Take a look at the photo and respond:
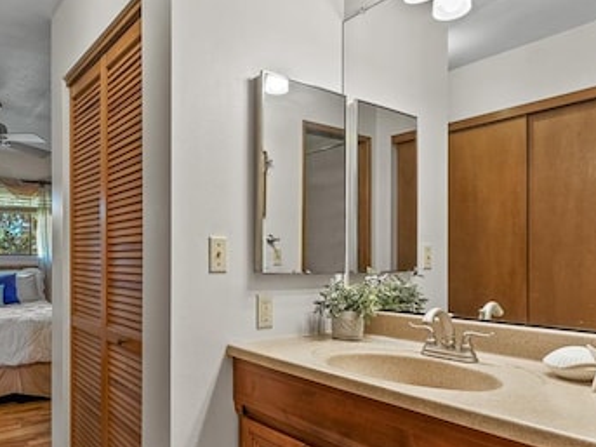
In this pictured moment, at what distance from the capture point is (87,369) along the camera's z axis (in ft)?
6.82

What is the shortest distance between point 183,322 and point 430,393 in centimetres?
73

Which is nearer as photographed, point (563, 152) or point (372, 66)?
point (563, 152)

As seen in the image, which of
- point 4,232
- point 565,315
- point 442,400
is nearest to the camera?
point 442,400

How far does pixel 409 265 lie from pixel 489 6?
0.88m

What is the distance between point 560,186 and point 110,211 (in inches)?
60.9

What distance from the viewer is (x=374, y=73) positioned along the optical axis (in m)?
2.03

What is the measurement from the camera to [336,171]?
200cm

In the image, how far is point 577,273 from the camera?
1486 mm

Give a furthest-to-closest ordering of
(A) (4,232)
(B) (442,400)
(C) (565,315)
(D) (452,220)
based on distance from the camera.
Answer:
(A) (4,232), (D) (452,220), (C) (565,315), (B) (442,400)

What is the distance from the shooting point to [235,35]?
1678mm

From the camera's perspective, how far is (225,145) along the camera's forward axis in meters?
1.63

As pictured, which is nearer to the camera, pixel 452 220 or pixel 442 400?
pixel 442 400

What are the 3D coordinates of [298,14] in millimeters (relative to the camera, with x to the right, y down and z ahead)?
(-19, -772, 1910)

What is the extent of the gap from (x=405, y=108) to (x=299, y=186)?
0.50m

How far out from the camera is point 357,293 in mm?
1834

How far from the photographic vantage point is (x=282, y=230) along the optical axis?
5.77 feet

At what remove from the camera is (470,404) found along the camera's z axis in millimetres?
1036

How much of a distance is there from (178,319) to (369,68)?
1.24 meters

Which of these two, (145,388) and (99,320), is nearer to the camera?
(145,388)

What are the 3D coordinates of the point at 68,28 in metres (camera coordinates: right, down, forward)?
(-1.16, -0.98, 2.36)

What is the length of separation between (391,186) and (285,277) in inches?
21.4

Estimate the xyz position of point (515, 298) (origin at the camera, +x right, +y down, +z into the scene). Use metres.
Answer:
(0.63, 0.23, 1.60)
